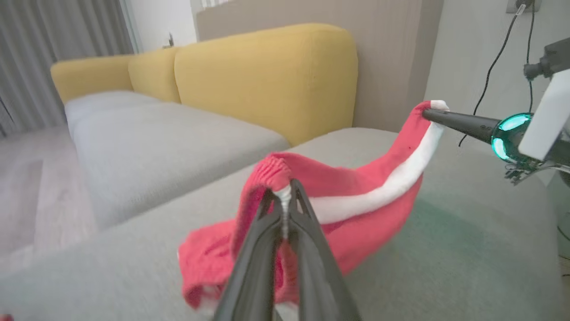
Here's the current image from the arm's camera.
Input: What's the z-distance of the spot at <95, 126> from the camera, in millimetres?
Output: Roughly 908 millimetres
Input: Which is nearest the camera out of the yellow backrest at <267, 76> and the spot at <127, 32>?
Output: The yellow backrest at <267, 76>
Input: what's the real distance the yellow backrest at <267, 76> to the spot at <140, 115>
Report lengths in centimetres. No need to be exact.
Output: Roughly 66 centimetres
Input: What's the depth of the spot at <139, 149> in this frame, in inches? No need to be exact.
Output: Roughly 24 inches
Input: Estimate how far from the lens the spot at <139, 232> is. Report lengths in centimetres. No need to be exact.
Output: Roughly 30 centimetres
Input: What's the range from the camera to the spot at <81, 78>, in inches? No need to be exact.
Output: Roughly 76 inches
